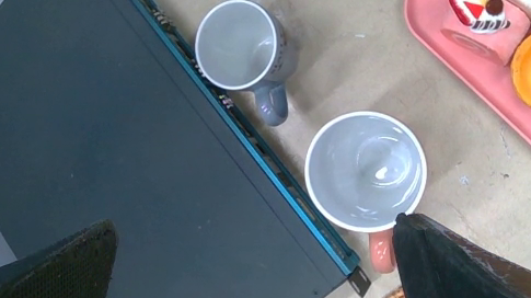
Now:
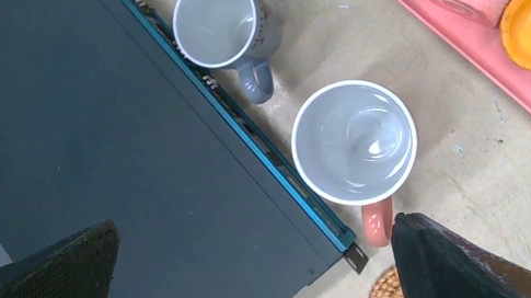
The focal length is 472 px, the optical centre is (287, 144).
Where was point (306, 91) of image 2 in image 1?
[318, 116]
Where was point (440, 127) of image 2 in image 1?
[448, 158]
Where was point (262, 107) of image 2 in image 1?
[275, 129]
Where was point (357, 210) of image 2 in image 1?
[364, 236]
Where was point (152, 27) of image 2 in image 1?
[172, 45]
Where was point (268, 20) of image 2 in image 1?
[287, 46]
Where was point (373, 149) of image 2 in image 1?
[381, 175]
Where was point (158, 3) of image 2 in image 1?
[179, 22]
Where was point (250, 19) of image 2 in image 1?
[268, 42]
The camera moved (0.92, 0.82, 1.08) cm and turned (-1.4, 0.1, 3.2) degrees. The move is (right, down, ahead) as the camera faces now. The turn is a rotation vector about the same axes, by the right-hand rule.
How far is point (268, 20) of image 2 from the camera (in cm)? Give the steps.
In image 1: (287, 46)
Lens distortion: small
Without the rotation = (287, 46) rotated by (1.4, -0.1, -3.2) degrees = (280, 34)
Disparity in y = 34 - 20 = 14 px
Pixels from centre = 34 - 144 = -110 px
Depth = (focal length * move down - pixels from centre * move ahead) / disparity = (472 * 0.82 - (-110) * 1.08) / 14 = (387.04 - (-118.8)) / 14 = 505.84 / 14 = 36.1 cm
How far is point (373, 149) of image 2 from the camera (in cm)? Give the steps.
In image 1: (381, 175)
Lens distortion: small
Without the rotation = (381, 175) rotated by (1.4, -0.1, -3.2) degrees = (381, 158)
Disparity in y = 158 - 149 = 9 px, too small to triangulate
Estimated depth: about 37.4 cm
